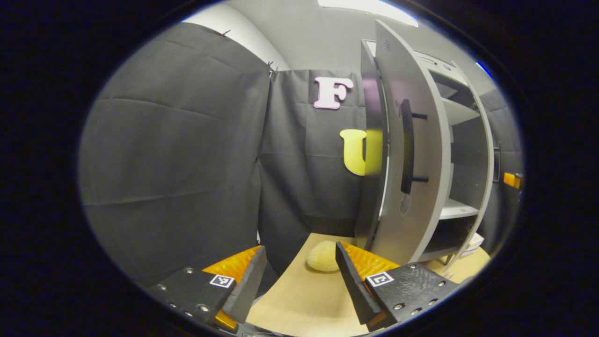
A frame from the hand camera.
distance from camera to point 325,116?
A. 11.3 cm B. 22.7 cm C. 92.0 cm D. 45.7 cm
C. 92.0 cm

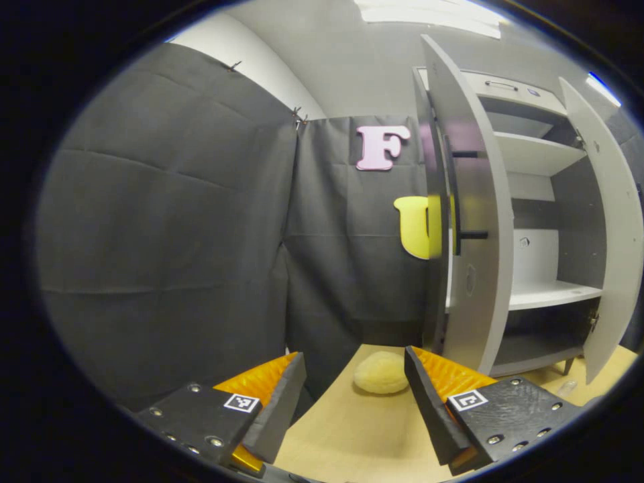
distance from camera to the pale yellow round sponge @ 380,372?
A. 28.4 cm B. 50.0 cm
B. 50.0 cm

